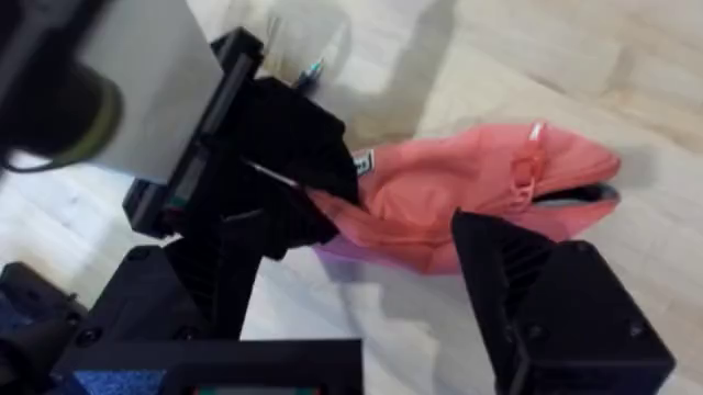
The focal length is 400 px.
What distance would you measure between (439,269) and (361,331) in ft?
0.38

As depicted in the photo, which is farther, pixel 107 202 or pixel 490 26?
pixel 107 202

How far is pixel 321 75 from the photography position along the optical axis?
0.33m

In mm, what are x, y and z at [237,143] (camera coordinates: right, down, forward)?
(-55, -23, 188)

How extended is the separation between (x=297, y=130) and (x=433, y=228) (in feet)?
0.34

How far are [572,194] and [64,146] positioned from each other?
266 millimetres

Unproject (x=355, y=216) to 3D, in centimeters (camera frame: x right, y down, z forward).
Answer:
(-0.1, 1.6, 24.9)

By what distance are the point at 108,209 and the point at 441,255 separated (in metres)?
0.32

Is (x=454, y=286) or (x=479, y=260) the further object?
(x=454, y=286)

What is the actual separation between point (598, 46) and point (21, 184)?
53.2 cm

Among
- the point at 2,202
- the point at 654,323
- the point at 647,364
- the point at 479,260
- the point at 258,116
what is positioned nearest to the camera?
the point at 647,364

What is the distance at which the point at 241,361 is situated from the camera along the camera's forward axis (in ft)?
0.32

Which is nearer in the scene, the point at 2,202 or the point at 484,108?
the point at 484,108

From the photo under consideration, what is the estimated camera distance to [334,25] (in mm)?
326

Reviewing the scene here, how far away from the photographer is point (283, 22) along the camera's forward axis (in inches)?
13.20

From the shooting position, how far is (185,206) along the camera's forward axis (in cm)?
17.5

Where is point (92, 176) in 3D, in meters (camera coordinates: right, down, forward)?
(-0.253, -0.015, 0.385)

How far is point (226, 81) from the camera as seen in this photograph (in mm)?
179

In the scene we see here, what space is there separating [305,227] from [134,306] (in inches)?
4.92

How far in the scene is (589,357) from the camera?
98mm

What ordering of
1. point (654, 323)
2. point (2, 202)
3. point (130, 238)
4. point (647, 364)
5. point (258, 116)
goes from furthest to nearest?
point (2, 202)
point (130, 238)
point (654, 323)
point (258, 116)
point (647, 364)

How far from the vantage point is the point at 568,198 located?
258mm

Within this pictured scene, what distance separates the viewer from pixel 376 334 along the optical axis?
0.33m
